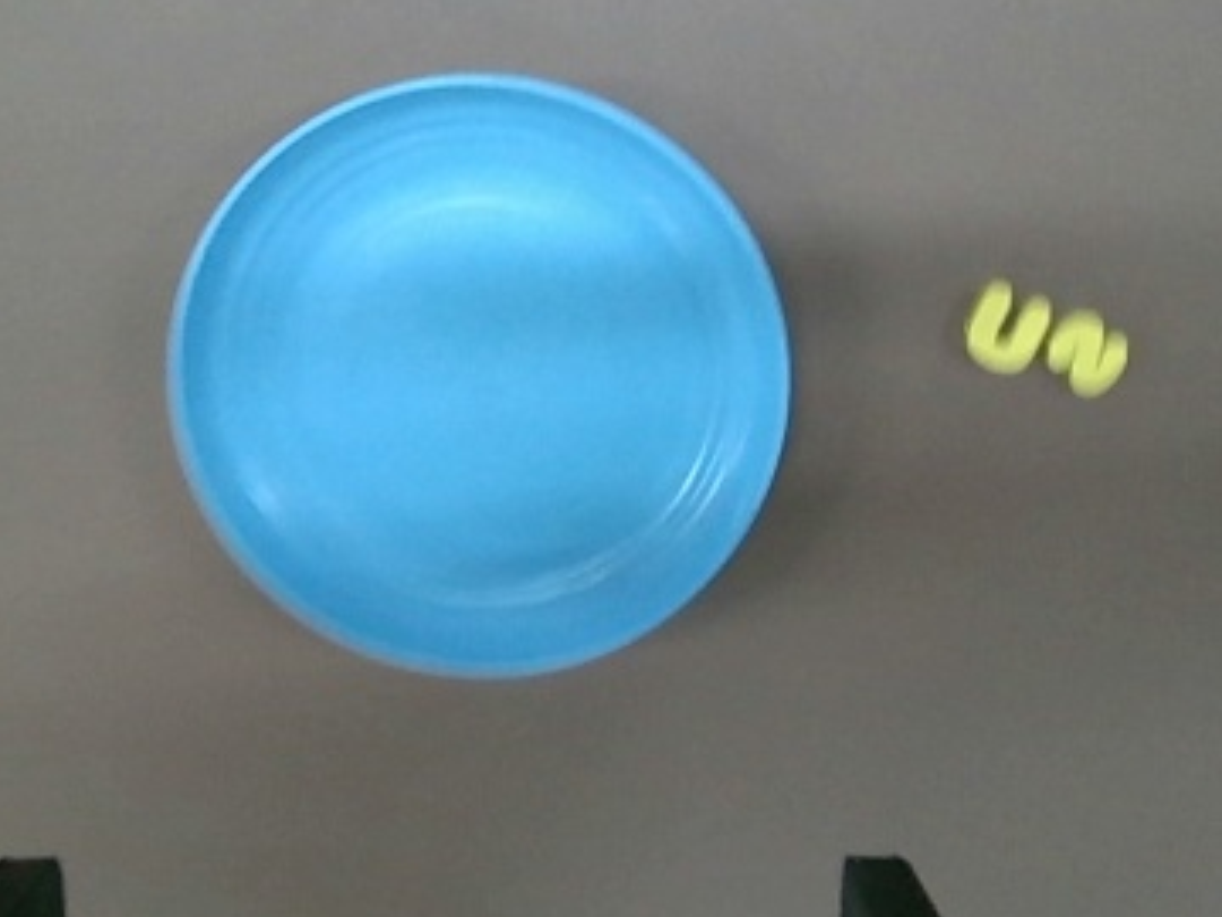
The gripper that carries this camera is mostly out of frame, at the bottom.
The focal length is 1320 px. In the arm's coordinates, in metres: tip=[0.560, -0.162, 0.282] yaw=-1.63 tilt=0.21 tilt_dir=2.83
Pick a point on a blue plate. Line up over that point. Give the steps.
Blue plate: at (480, 331)
Spot straight below the gripper: (552, 333)
Offset right in the image: about -0.023 m
Offset up in the image: about 0.002 m
Image right, in the arm's axes = (cos(yaw), sin(yaw)) = (cos(-1.63), sin(-1.63)) = (-0.059, -0.998)
Image up, in the arm's axes = (-sin(yaw), cos(yaw)) = (0.998, -0.059)
Move = offset right * image right + offset up * image up = -0.023 * (-0.059, -0.998) + 0.002 * (0.998, -0.059) = (0.003, 0.023) m
Goal = tip + move = (0.560, -0.162) + (0.003, 0.023) = (0.563, -0.139) m
Distance to move = sqrt(0.003^2 + 0.023^2) = 0.023 m
Lined up before moving (within 0.02 m)? 0.023 >= 0.02, so no
